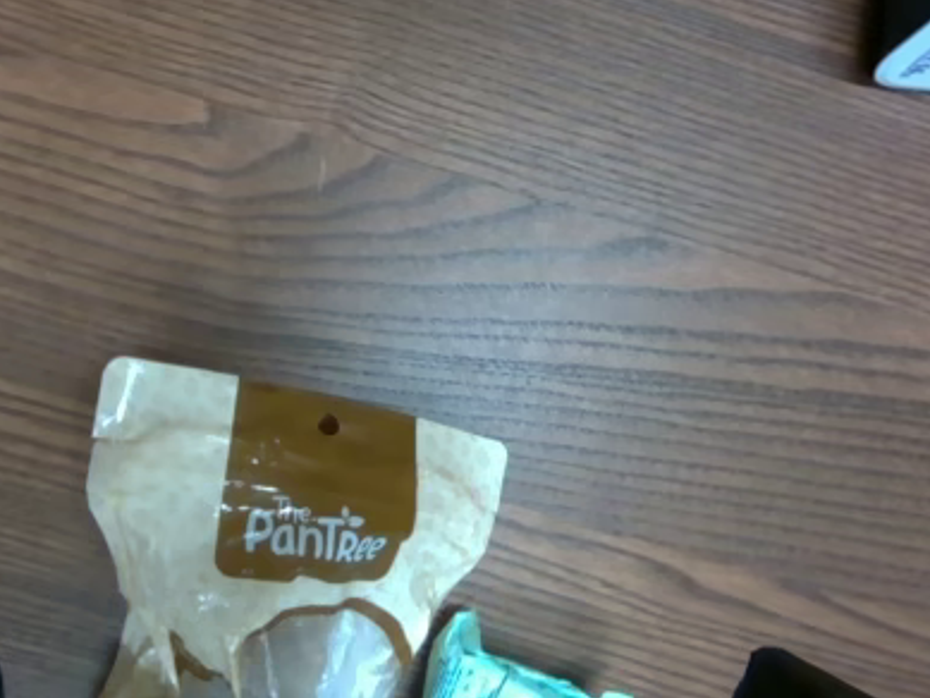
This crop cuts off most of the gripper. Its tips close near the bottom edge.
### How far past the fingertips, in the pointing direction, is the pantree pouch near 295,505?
Ignoring sideways offset, the pantree pouch near 295,505 is ahead of the fingertips along the gripper's pointing direction by 143 mm.

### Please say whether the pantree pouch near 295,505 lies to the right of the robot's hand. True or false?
false

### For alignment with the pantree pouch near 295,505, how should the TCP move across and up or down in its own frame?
In the end effector's frame, pointing the fingers straight at the pantree pouch near 295,505 calls for a shift of 20 mm left and 68 mm down.

